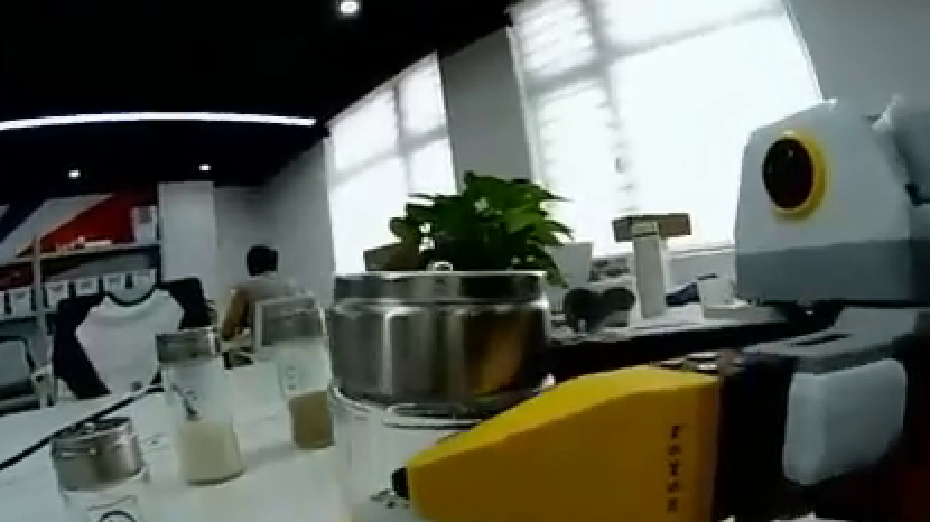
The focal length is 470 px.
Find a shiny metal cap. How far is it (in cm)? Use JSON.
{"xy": [442, 337], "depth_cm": 7.5}
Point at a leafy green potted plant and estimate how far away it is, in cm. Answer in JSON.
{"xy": [496, 225], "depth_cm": 90.7}
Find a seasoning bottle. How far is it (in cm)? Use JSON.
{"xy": [193, 370], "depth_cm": 31.0}
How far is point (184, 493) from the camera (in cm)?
29.6
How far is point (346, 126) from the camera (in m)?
3.975
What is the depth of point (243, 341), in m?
2.587
